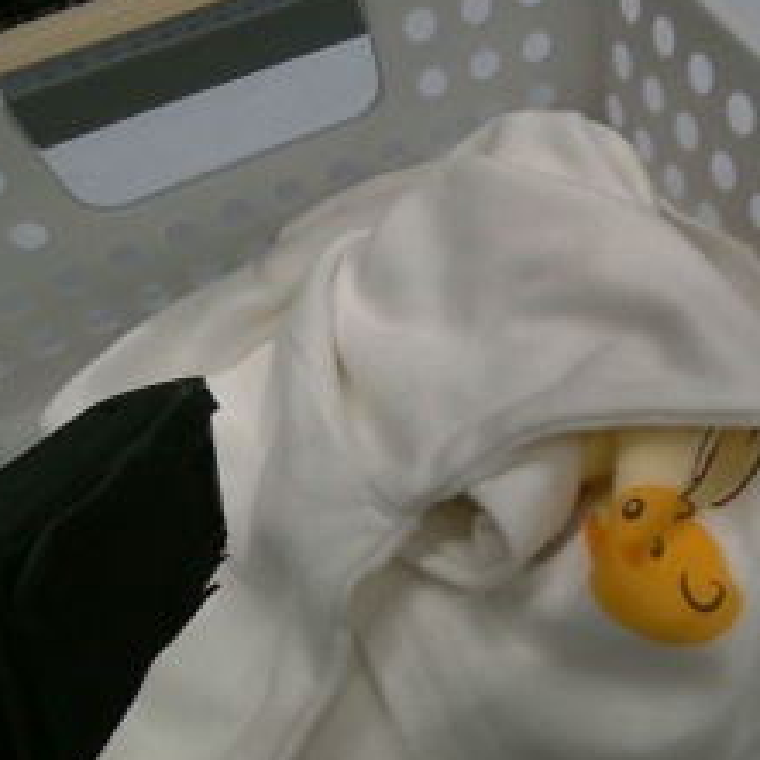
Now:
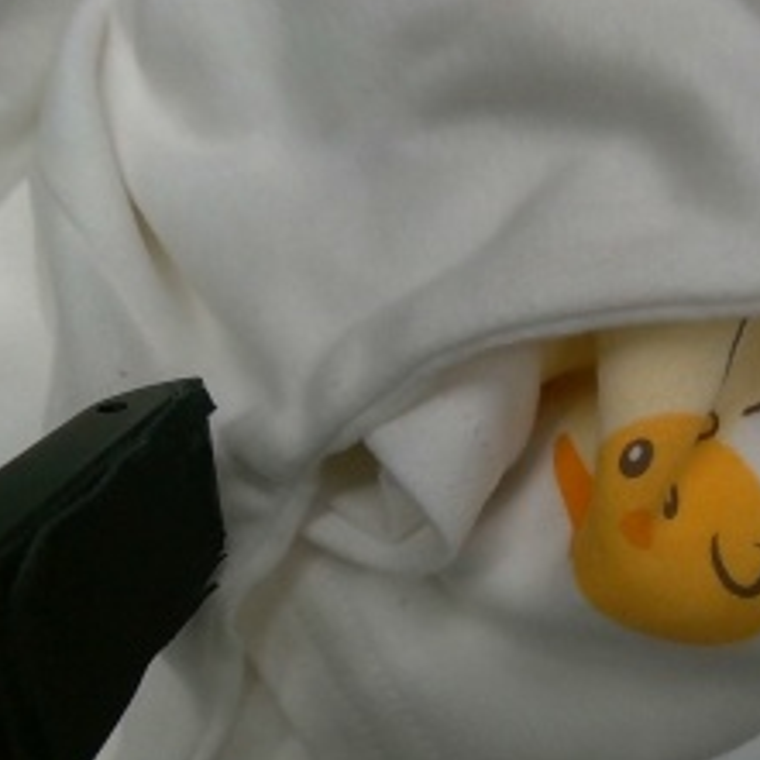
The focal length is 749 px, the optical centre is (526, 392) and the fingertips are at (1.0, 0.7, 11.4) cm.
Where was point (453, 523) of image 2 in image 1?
[517, 543]
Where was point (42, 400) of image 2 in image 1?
[259, 470]
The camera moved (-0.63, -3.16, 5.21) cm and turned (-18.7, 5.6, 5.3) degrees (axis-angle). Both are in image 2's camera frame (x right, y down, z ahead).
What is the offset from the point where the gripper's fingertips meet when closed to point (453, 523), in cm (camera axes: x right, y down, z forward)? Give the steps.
In image 1: (517, 543)
Lens distortion: small
Corrected for the turn = (517, 543) rotated by (18.7, -5.6, -5.3) degrees = (446, 300)
Disparity in y = 300 - 523 = -223 px
Pixels from centre = 300 - 392 = -92 px
Depth = (focal length × move down - pixels from centre × move ahead) / disparity = (749 × (-3.16) - (-92) × 5.21) / (-223) = (-2366.84 - (-479.32)) / (-223) = -1887.52 / (-223) = 8.5 cm
Right of the camera = (x - centre x) × depth / focal length = (453 - 526) × 8.5 / 749 = -0.8 cm
Down from the camera = (y - centre y) × depth / focal length = (523 - 392) × 8.5 / 749 = 1.5 cm
Offset = (right, down, depth) - fingertips = (-0.8, 1.5, 8.5) - (1.0, 0.7, 11.4) = (-1.8, 0.8, -2.9) cm
If I closed now, would that point be between the fingertips? maybe
